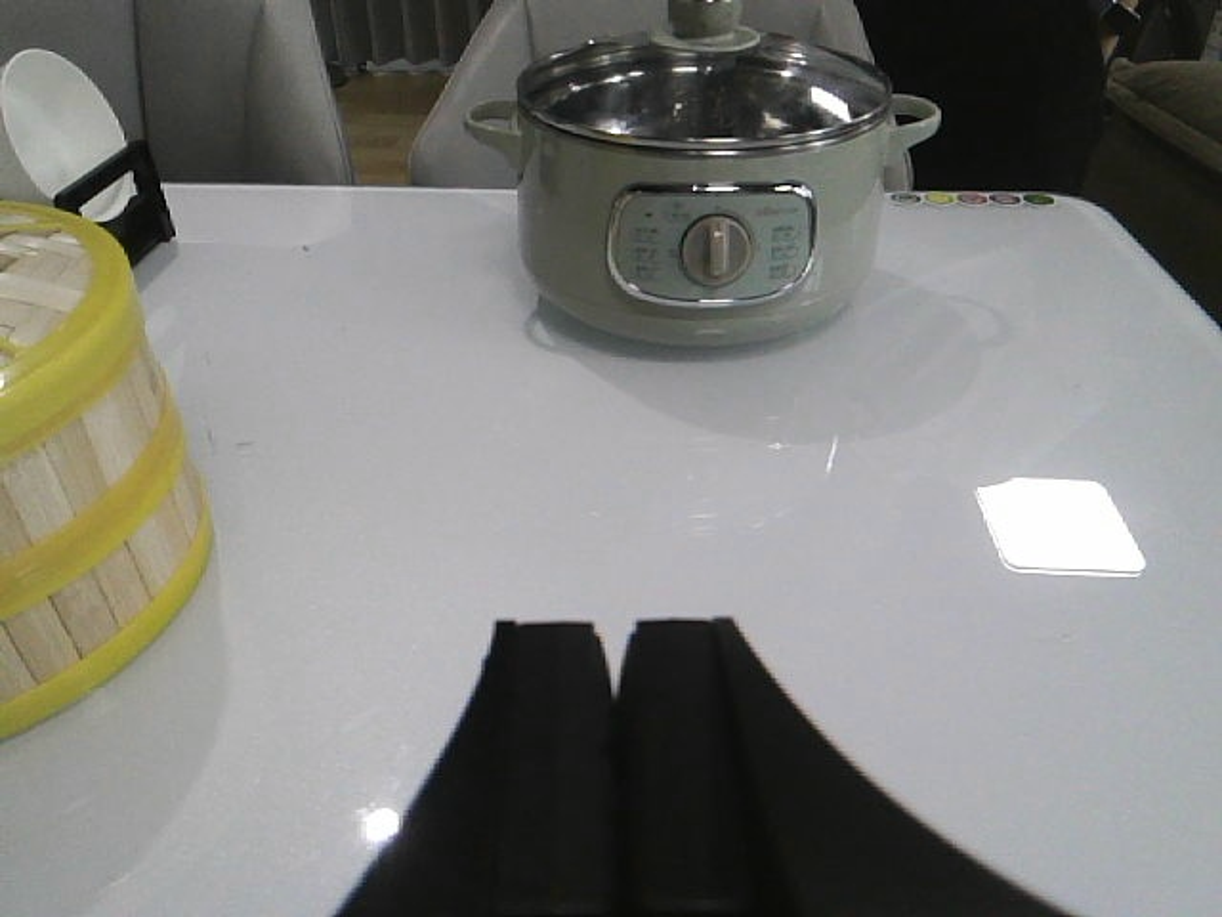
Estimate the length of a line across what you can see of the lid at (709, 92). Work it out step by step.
Physical size ≈ 23.3 cm
Opposite edges: (518, 92), (890, 92)
Size in pixels = 890 - 518 = 372 px
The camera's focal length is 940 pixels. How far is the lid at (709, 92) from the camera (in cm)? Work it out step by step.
Depth = focal length * physical size / size in pixels = 940 * 23.3 / 372 = 58.9 cm
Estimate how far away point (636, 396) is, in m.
0.57
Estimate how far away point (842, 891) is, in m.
0.07
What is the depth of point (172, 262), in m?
0.73
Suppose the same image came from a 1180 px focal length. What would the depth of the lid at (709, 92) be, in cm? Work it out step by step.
Depth = focal length * physical size / size in pixels = 1180 * 23.3 / 372 = 73.9 cm
